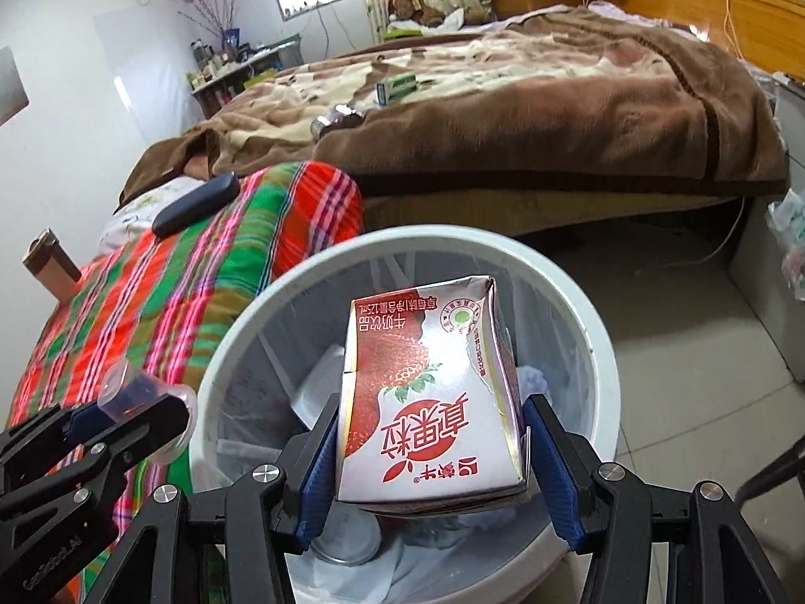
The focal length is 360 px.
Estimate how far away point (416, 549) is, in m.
0.182
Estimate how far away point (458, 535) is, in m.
0.182
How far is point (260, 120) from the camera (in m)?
0.838
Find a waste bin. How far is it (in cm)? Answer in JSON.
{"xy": [418, 594], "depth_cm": 11.3}
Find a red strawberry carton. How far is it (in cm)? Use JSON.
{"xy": [430, 431], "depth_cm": 9.1}
